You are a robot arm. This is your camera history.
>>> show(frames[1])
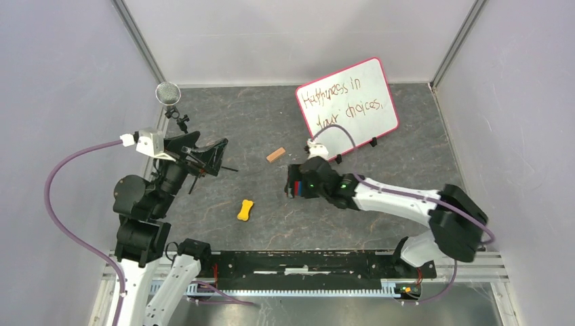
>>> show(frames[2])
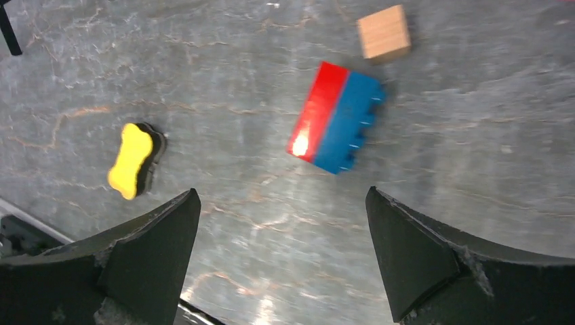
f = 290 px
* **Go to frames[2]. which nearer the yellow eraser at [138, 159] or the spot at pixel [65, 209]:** yellow eraser at [138, 159]
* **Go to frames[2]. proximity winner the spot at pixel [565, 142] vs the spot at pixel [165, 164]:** spot at pixel [565, 142]
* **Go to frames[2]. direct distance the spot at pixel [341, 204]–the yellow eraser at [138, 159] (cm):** 19
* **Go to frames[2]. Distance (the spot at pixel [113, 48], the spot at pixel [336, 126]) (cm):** 24
